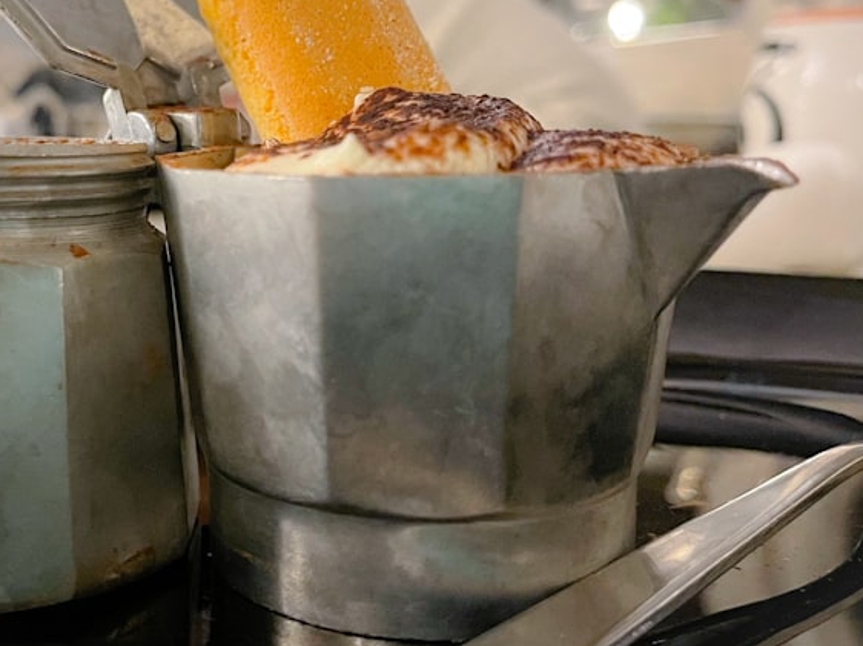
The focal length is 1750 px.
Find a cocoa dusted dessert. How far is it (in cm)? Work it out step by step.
Location: (453, 143)
Opposite edges: (241, 157), (702, 157)
Size in the image = 702 - 241 = 461 px
Real size ≈ 7.5 cm
Distance = focal length · real size / size in the image = 1750 · 7.5 / 461 = 28.5 cm
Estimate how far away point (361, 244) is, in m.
0.281
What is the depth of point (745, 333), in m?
0.375
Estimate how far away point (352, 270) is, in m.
0.282
